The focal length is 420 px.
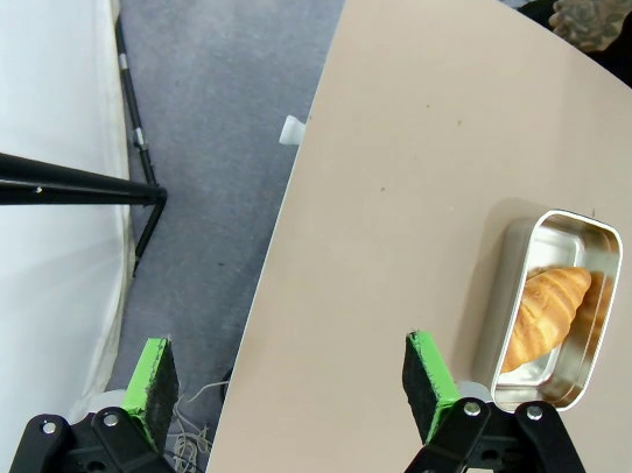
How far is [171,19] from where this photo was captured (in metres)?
1.102

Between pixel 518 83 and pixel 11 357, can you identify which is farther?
pixel 11 357

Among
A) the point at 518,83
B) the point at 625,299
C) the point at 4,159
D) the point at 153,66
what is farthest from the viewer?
the point at 153,66

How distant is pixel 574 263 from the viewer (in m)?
0.382

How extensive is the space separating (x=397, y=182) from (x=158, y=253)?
3.207 feet

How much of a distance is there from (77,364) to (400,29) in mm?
945

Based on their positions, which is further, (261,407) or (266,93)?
(266,93)

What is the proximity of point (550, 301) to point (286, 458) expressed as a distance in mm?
282

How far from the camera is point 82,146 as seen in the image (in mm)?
904

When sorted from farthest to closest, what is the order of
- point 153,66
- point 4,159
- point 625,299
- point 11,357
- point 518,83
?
point 153,66 > point 11,357 > point 625,299 > point 518,83 > point 4,159

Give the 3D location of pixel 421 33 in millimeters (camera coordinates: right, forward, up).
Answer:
(94, 340, 181)

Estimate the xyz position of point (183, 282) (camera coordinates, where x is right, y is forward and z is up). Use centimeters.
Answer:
(-38.5, 118.5, -13.4)

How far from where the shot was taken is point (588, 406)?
0.412 meters

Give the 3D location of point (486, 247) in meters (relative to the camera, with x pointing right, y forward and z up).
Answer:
(0.157, 0.368, -0.010)

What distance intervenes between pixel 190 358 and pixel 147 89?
81.3 centimetres

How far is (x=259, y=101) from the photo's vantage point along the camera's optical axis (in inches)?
45.57

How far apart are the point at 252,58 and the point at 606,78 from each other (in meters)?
0.983

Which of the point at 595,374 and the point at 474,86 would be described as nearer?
the point at 474,86

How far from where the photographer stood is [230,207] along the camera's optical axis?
46.44 inches

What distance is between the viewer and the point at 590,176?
38.1 centimetres

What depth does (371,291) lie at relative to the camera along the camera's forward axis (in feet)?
1.166

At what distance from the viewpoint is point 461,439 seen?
89 millimetres

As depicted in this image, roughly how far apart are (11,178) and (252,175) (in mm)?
870
